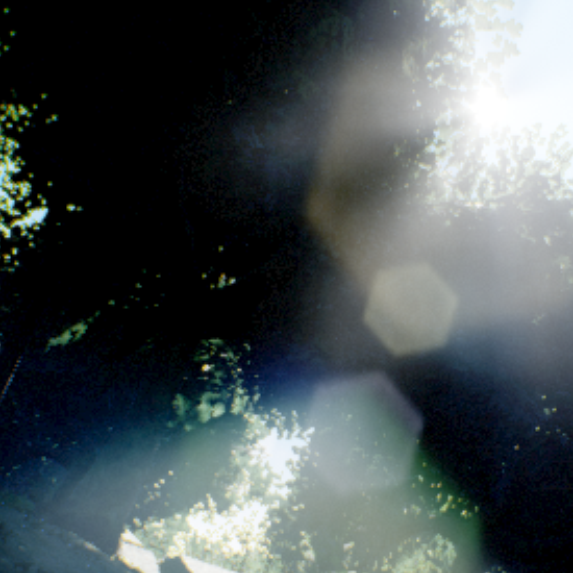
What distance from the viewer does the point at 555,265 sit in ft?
78.2

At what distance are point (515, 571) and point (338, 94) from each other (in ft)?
82.2

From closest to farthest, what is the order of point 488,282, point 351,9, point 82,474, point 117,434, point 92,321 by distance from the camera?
1. point 351,9
2. point 488,282
3. point 117,434
4. point 92,321
5. point 82,474

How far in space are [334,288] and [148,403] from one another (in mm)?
9179

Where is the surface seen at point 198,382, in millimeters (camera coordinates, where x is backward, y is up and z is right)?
(-33863, -4870, -4189)

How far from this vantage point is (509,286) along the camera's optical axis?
2454 cm

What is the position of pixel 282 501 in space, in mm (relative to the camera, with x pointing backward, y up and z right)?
(-39260, -12903, -185)

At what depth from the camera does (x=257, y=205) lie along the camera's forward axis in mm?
28982

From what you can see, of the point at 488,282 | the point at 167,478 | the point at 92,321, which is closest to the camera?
the point at 488,282

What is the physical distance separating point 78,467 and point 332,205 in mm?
39800

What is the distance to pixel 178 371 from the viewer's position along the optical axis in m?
28.7

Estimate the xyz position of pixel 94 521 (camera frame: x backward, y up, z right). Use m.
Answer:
(-25.04, -8.73, -6.92)

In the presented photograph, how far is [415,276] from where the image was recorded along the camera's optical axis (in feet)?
78.6

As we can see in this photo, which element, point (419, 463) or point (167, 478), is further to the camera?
point (167, 478)

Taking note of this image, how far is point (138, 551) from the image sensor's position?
64.2m

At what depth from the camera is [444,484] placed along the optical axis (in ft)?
94.2

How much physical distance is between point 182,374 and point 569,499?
19.6 m

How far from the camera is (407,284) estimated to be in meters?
23.4

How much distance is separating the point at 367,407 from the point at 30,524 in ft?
48.3

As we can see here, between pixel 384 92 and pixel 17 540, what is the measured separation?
16121mm

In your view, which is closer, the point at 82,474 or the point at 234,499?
the point at 82,474

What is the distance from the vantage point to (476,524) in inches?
1176

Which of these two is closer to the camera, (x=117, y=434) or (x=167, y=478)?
(x=117, y=434)
